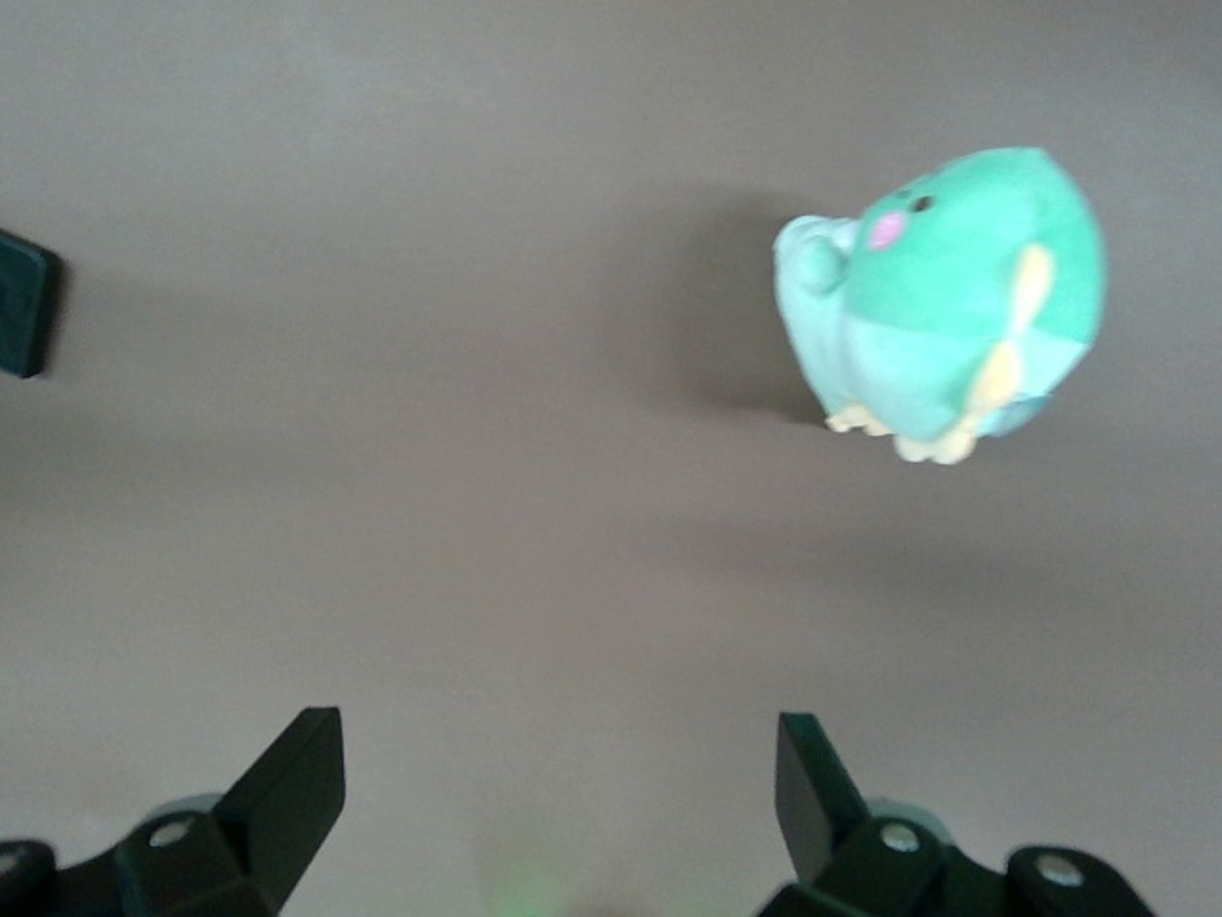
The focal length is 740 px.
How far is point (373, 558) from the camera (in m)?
0.522
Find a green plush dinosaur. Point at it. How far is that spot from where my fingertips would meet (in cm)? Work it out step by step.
Where the fingertips would meet: at (567, 730), depth ≈ 16.4 cm
Green plush dinosaur: at (946, 308), depth ≈ 29.5 cm
Ahead = object depth − fingertip depth = 29.5 − 16.4 = 13.1 cm
Right of the fingertips ≈ 14.3 cm
Down from the fingertips ≈ -12.1 cm
Straight-line distance = √(ahead² + right² + down²) = √(13.1² + 14.3² + (-12.1)²) = 22.9 cm
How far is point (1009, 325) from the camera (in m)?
0.287
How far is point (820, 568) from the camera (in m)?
0.521
